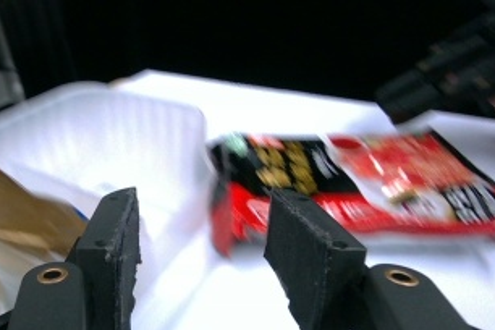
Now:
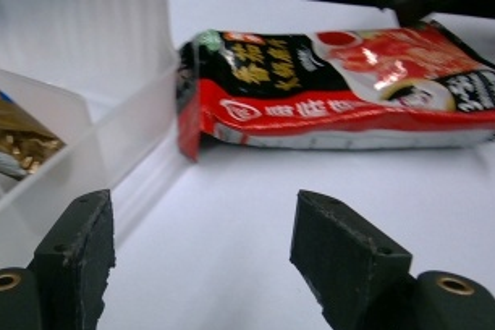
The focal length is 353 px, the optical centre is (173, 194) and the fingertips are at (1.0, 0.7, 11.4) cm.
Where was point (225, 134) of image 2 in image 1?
[253, 235]
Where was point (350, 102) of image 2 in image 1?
[361, 207]
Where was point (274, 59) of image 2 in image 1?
[292, 162]
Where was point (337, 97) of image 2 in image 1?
[349, 201]
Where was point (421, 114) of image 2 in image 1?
[425, 222]
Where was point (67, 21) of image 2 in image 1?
[116, 131]
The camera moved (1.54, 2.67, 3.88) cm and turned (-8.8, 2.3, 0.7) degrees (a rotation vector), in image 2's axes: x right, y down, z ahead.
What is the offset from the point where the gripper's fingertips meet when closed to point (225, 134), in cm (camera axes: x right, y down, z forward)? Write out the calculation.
In image 1: (253, 235)
Lens distortion: small
Corrected for the turn = (253, 235) rotated by (8.8, -2.3, -0.7) degrees = (238, 180)
Parallax in y = 180 - 134 = 46 px
Pixels from centre = 180 - 194 = -14 px
Depth = (focal length * move down - pixels from centre * move ahead) / parallax = (353 * 2.67 - (-14) * 3.88) / 46 = (942.51 - (-54.32)) / 46 = 996.83 / 46 = 21.7 cm
Right of the camera = (x - centre x) * depth / focal length = (225 - 173) * 21.7 / 353 = 3.2 cm
Down from the camera = (y - centre y) * depth / focal length = (134 - 194) * 21.7 / 353 = -3.7 cm
From the fingertips = (right, down, depth) - fingertips = (3.2, -3.7, 21.7) - (1.0, 0.7, 11.4) = (2.2, -4.4, 10.3) cm
Is that point where the fingertips would close? no
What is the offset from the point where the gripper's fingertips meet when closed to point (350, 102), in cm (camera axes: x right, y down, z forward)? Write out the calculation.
In image 1: (361, 207)
Lens distortion: small
Corrected for the turn = (361, 207) rotated by (8.8, -2.3, -0.7) degrees = (344, 151)
Parallax in y = 151 - 102 = 49 px
Pixels from centre = 151 - 194 = -43 px
Depth = (focal length * move down - pixels from centre * move ahead) / parallax = (353 * 2.67 - (-43) * 3.88) / 49 = (942.51 - (-166.84)) / 49 = 1109.35 / 49 = 22.6 cm
Right of the camera = (x - centre x) * depth / focal length = (350 - 173) * 22.6 / 353 = 11.3 cm
Down from the camera = (y - centre y) * depth / focal length = (102 - 194) * 22.6 / 353 = -5.9 cm
From the fingertips = (right, down, depth) - fingertips = (11.3, -5.9, 22.6) - (1.0, 0.7, 11.4) = (10.3, -6.6, 11.2) cm
Is that point where the fingertips would close? no
